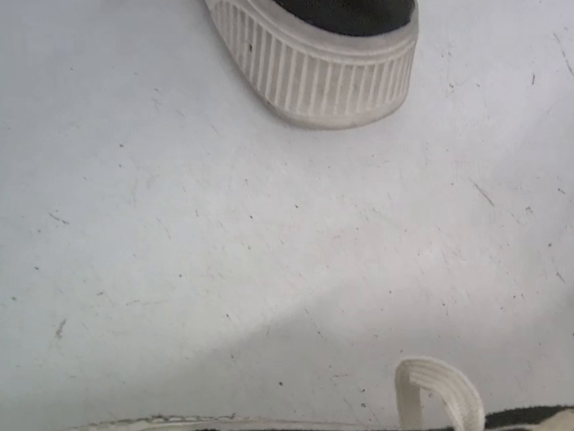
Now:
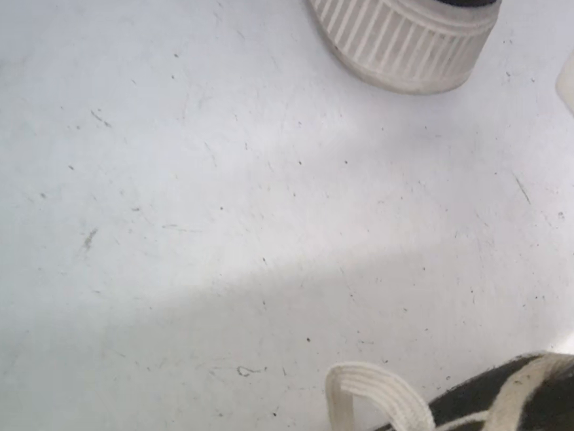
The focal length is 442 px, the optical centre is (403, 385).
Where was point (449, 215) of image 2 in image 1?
[409, 235]
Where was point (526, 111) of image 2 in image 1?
[475, 116]
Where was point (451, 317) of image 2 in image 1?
[426, 333]
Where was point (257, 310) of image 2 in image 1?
[226, 364]
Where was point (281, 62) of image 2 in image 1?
[220, 128]
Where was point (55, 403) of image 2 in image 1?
out of view
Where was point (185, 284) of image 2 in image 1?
[154, 353]
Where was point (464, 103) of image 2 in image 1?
[409, 123]
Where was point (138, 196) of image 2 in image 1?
[100, 280]
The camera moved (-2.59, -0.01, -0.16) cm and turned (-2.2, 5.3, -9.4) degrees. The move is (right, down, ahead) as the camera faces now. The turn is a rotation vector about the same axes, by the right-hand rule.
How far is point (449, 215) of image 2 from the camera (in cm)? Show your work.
Same point in image 1: (409, 235)
Lens distortion: small, but non-square pixels can throw off triangulation
Depth by eye ~ 20.4 cm
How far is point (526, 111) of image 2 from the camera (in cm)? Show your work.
Same point in image 1: (475, 116)
Lens distortion: small, but non-square pixels can throw off triangulation
Depth by eye ~ 23.2 cm
